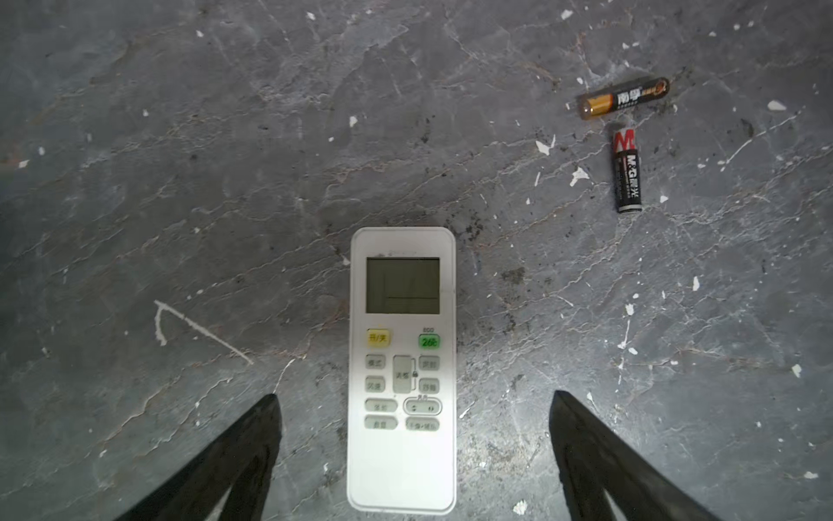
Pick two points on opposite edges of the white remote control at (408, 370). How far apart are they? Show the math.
True span ≈ 5.4 cm
Edge pixels: (349, 370), (455, 370)
Span in pixels = 455 - 349 = 106 px
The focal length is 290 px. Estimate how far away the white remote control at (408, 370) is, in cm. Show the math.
Depth = focal length × true span / span in pixels = 290 × 5.4 / 106 = 14.8 cm
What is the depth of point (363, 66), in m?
0.176
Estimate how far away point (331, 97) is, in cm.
17.6
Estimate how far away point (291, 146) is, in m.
0.176
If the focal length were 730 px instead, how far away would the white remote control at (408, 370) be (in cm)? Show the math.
Depth = focal length × true span / span in pixels = 730 × 5.4 / 106 = 37.2 cm
